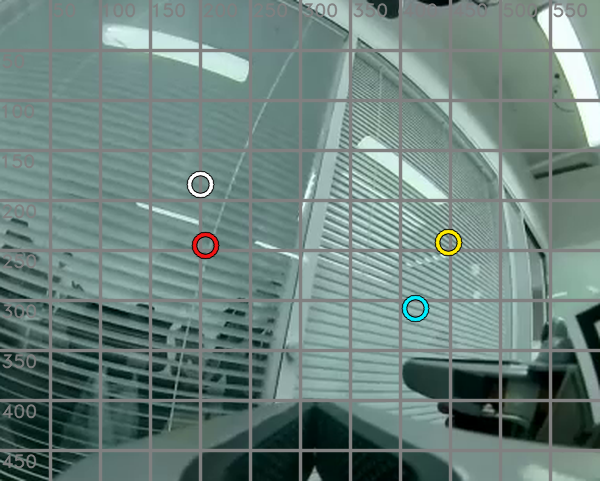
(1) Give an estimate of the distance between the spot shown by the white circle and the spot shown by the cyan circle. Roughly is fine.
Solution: About 55 cm
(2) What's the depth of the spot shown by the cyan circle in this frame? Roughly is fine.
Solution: About 53 cm
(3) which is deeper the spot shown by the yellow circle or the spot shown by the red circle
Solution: The spot shown by the yellow circle
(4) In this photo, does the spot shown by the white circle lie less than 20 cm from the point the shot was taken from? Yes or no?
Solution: No
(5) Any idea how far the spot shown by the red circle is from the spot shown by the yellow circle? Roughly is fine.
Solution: About 69 cm
